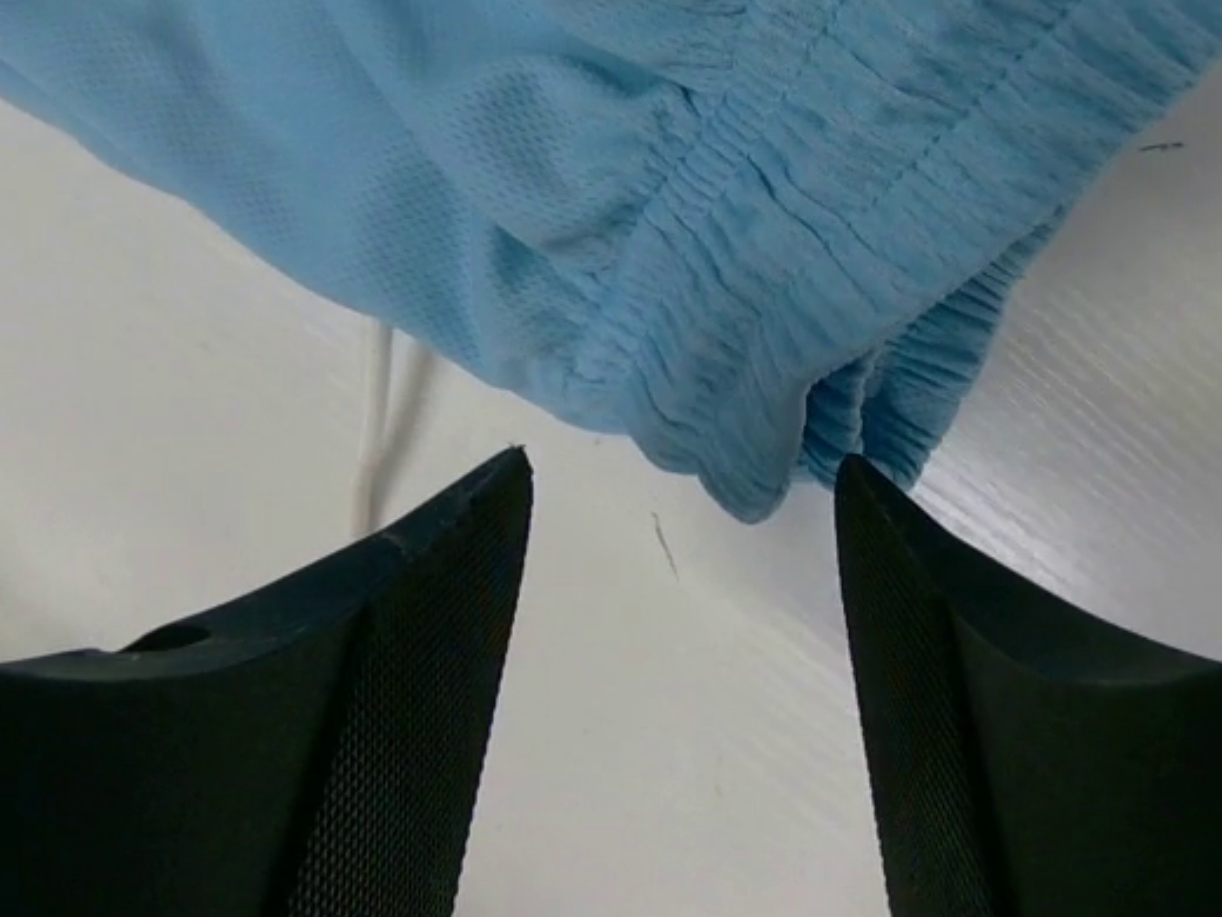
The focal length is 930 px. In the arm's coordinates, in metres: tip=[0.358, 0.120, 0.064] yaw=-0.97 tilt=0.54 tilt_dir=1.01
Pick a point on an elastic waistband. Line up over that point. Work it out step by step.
Elastic waistband: at (884, 172)
Spot straight below the gripper: (707, 425)
Offset right in the image ≈ 0.028 m
Offset up in the image ≈ 0.046 m
Image right, in the arm's axes = (cos(yaw), sin(yaw)) = (cos(-0.97), sin(-0.97)) = (0.565, -0.825)
Image up, in the arm's axes = (-sin(yaw), cos(yaw)) = (0.825, 0.565)
Move = offset right * image right + offset up * image up = 0.028 * (0.565, -0.825) + 0.046 * (0.825, 0.565) = (0.054, 0.003) m
Target = tip + move = (0.358, 0.120) + (0.054, 0.003) = (0.412, 0.123) m
Length of the move = sqrt(0.054^2 + 0.003^2) = 0.054 m
Lined up before moving (within 0.02 m)? 0.054 >= 0.02, so no
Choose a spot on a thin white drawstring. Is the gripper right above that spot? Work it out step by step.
Thin white drawstring: at (374, 419)
Spot straight below the gripper: (707, 425)
Offset right in the image ≈ -0.093 m
Offset up in the image ≈ -0.026 m
Image right, in the arm's axes = (cos(yaw), sin(yaw)) = (cos(-0.97), sin(-0.97)) = (0.565, -0.825)
Image up, in the arm's axes = (-sin(yaw), cos(yaw)) = (0.825, 0.565)
Move = offset right * image right + offset up * image up = -0.093 * (0.565, -0.825) + (-0.026) * (0.825, 0.565) = (-0.074, 0.062) m
Target = tip + move = (0.358, 0.120) + (-0.074, 0.062) = (0.284, 0.182) m
Length of the move = sqrt((-0.074)^2 + 0.062^2) = 0.097 m
Lined up (within 0.02 m)? 0.097 >= 0.02, so no
